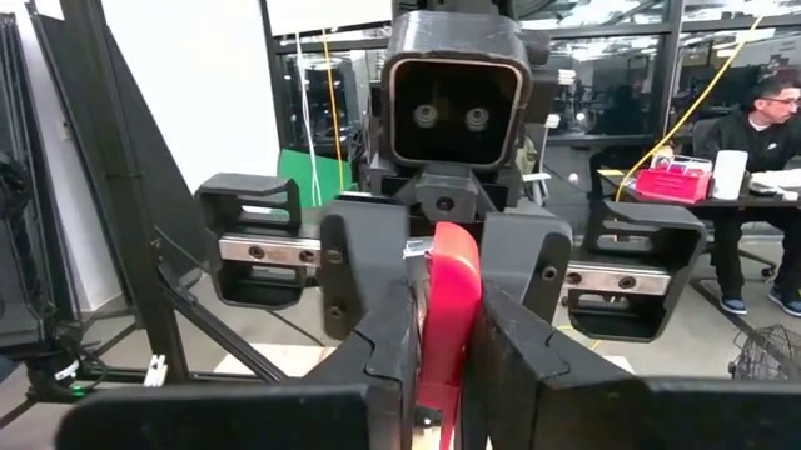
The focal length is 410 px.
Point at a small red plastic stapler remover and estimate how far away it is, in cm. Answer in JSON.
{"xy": [454, 299], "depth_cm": 9.3}
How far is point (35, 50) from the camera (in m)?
2.117
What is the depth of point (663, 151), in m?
2.032
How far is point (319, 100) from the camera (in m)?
3.494
